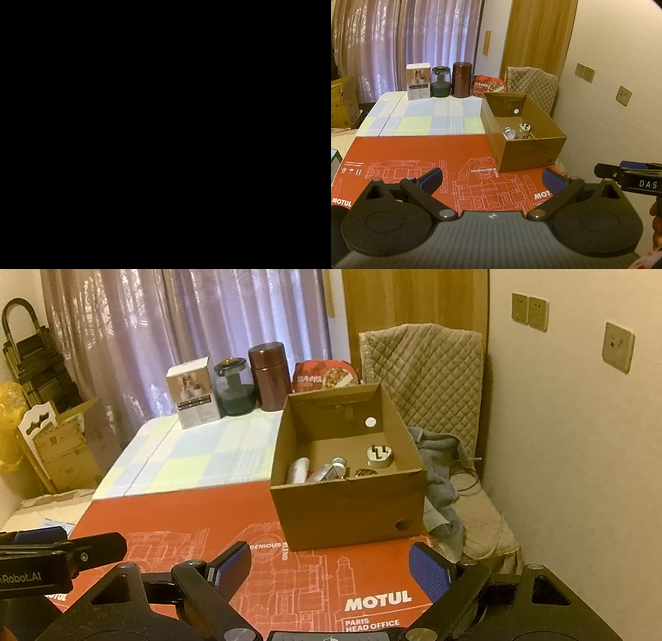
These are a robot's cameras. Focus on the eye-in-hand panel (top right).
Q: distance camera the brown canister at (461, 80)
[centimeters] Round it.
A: 82 cm
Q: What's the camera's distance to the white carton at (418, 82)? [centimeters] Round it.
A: 73 cm
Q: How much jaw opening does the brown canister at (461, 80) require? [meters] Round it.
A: 0.11 m
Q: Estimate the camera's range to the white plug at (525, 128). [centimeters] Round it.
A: 67 cm
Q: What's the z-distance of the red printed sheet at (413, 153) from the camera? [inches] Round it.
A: 19 in
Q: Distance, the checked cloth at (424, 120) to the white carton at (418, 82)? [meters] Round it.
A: 0.25 m
